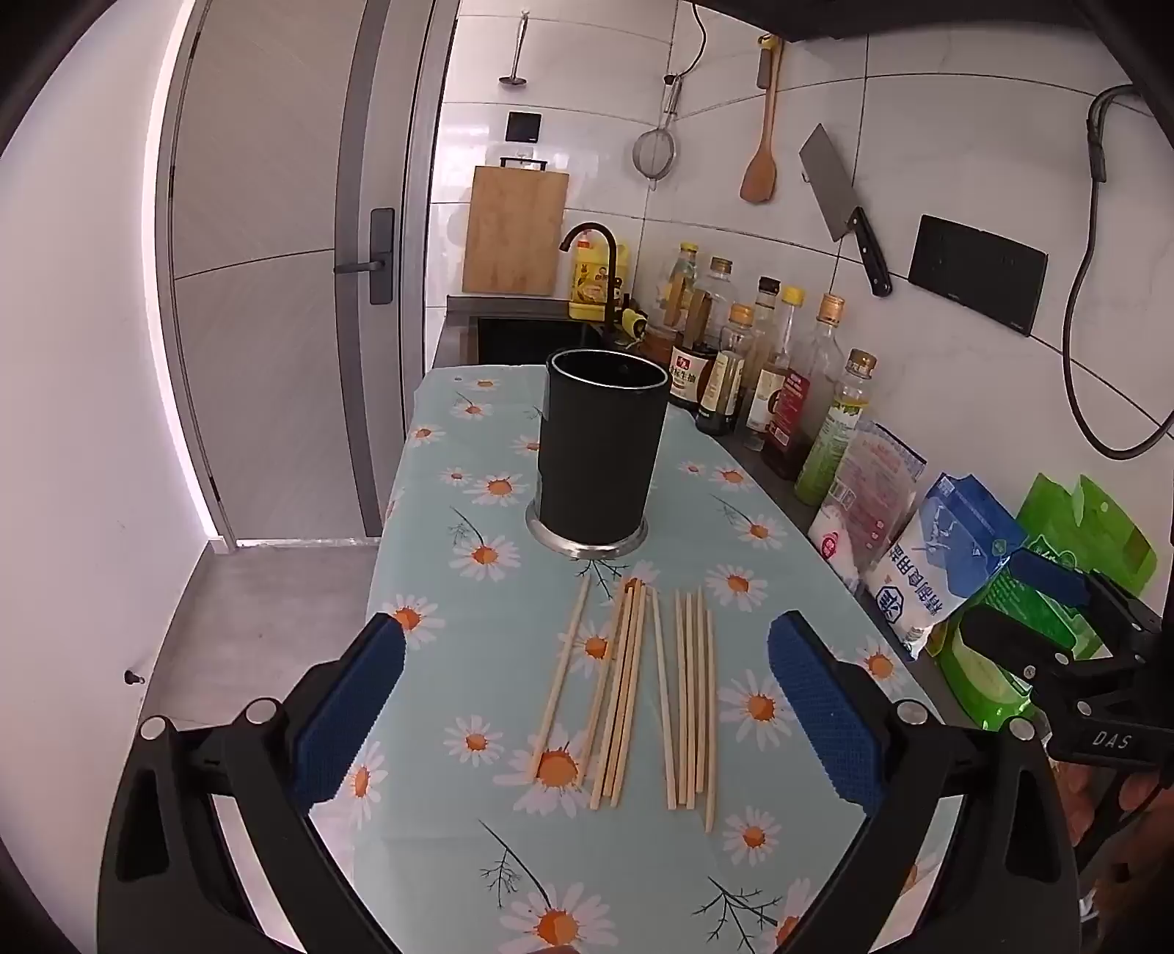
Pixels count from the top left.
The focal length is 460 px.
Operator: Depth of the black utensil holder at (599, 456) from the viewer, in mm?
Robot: 360 mm.
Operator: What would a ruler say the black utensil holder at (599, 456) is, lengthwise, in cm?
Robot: 18.9 cm.
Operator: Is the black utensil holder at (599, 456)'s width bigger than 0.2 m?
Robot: No.
